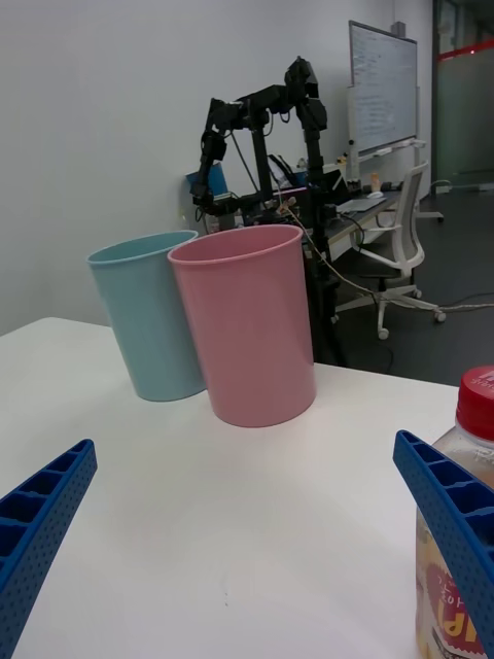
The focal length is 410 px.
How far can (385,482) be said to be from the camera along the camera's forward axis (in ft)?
1.300

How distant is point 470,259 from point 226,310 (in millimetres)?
3489

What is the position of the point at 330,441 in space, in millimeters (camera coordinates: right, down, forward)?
(101, 125, 465)

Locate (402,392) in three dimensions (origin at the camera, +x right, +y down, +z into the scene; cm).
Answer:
(20.7, 7.8, 52.3)

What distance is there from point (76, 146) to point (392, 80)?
10.657 feet

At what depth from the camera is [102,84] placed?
169.6 centimetres

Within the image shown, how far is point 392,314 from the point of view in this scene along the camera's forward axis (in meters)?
2.646

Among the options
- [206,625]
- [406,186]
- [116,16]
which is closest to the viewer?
[206,625]

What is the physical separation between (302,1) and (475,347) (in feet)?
8.835

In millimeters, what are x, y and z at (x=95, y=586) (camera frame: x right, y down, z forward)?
(-129, 221, 348)

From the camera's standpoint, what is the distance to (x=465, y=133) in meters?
5.799

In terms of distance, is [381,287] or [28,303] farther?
[381,287]

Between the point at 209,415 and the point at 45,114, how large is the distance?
1.525 m

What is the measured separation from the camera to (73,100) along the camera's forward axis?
5.252 feet

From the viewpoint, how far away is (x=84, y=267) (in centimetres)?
172.5

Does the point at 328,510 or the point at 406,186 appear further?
the point at 406,186

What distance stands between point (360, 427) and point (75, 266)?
1.527 meters

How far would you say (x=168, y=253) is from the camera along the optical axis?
1.715ft

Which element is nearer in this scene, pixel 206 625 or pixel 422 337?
pixel 206 625

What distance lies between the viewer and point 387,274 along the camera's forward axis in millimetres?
2306

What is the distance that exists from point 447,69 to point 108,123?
5917 mm

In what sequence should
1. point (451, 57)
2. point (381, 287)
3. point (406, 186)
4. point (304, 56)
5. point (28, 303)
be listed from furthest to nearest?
point (451, 57) → point (304, 56) → point (381, 287) → point (406, 186) → point (28, 303)

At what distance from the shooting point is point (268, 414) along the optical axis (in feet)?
1.646
